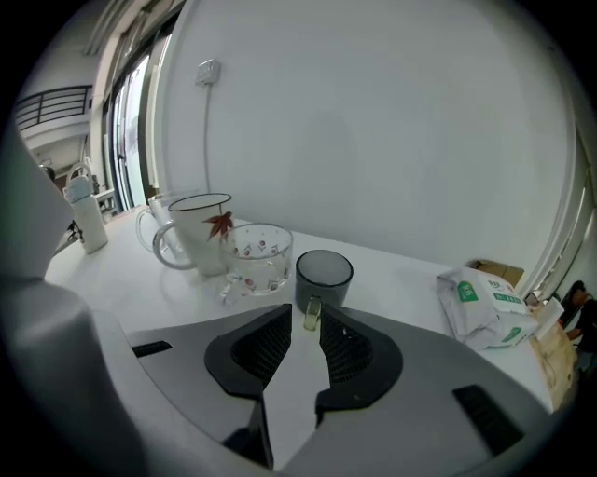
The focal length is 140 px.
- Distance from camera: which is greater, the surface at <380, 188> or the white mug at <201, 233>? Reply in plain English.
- Probably the surface at <380, 188>.
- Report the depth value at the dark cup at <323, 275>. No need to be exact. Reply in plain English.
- Depth: 118 millimetres.
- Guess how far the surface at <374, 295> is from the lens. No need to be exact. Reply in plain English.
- 158 millimetres from the camera.
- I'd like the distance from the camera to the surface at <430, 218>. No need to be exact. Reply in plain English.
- That's 325 millimetres.
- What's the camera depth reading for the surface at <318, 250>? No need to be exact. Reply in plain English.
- Close to 149 millimetres.
